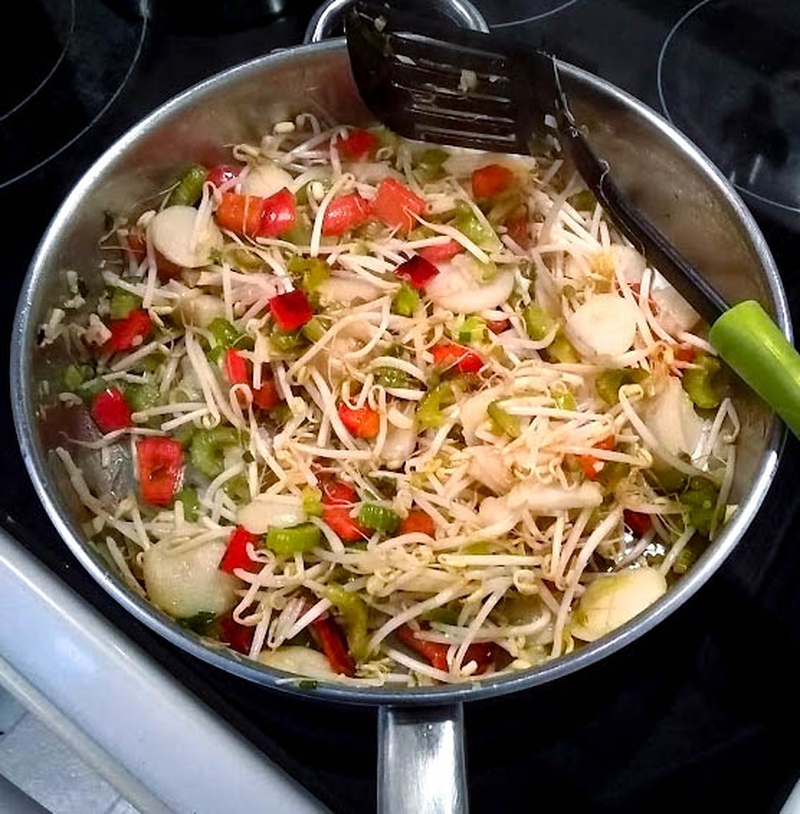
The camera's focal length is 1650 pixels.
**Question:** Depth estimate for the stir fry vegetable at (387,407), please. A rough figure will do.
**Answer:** Roughly 61cm.

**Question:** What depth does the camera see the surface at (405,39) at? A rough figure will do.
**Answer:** Somewhere near 61cm.

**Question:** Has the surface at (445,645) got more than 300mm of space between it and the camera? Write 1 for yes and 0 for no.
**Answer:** 1

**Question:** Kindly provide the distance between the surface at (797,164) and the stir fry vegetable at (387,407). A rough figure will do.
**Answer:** 21cm or so.

